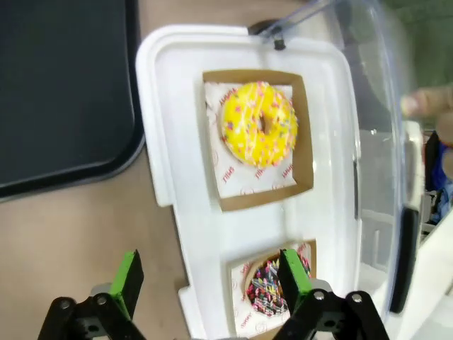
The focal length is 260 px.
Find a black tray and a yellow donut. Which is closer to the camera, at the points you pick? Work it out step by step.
Black tray: at (71, 129), depth ~ 22.1 cm
Yellow donut: at (258, 127), depth ~ 26.4 cm
Depths: 22.1 < 26.4
Closer: black tray
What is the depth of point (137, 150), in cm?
23.9
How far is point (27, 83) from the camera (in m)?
0.19
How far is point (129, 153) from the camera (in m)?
0.24
